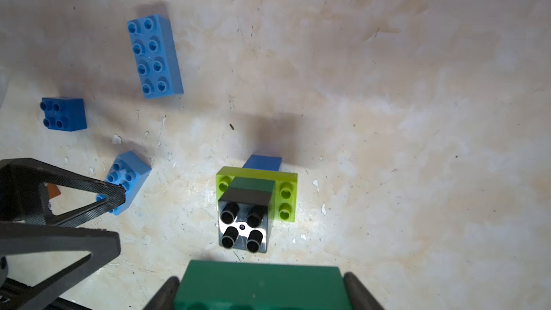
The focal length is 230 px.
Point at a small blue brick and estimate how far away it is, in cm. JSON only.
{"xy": [149, 31], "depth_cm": 19.7}
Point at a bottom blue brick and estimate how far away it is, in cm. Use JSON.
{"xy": [129, 171], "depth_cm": 24.1}
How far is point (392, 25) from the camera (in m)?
0.181
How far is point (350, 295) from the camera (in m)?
0.080
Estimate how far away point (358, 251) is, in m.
0.236
